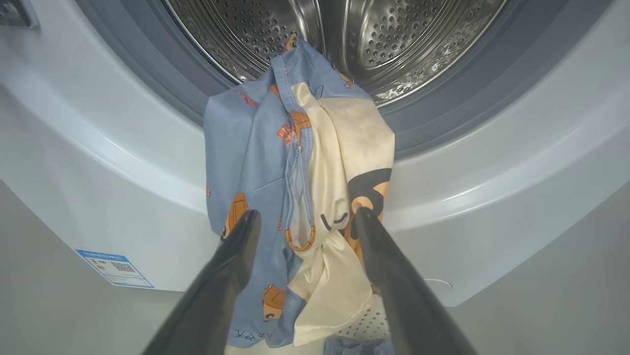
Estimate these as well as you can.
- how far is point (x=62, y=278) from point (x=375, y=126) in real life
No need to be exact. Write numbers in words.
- Fifty-three centimetres
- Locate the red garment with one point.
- Not in this picture
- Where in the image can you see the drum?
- (x=393, y=40)
